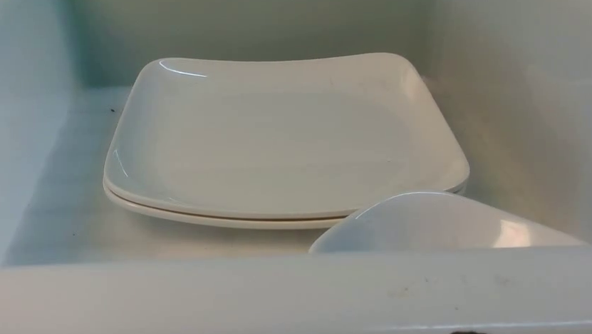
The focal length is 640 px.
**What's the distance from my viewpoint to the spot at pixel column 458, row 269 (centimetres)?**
Estimated at 15.1 centimetres.

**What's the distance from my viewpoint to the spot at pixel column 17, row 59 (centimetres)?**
Estimated at 43.5 centimetres.

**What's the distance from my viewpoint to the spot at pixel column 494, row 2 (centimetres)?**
Estimated at 50.2 centimetres.

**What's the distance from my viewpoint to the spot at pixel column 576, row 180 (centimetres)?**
Estimated at 38.4 centimetres.

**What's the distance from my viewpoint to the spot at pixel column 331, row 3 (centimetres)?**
Estimated at 59.3 centimetres.

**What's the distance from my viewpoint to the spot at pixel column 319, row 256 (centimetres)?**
Estimated at 15.3 centimetres.

